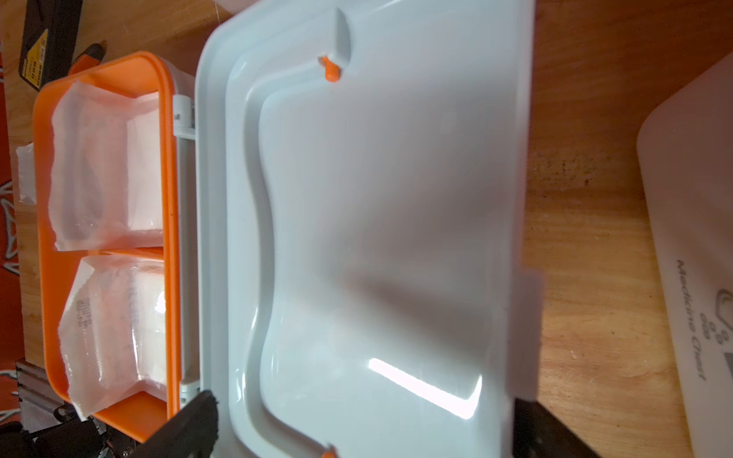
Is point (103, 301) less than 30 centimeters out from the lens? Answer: yes
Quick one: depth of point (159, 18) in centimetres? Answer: The depth is 36.3 centimeters.
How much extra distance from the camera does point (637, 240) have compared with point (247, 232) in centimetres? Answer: Point (637, 240) sits 2.5 centimeters further back.
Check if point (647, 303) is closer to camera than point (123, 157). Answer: yes
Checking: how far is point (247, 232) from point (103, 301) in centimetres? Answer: That's roughly 12.8 centimeters.
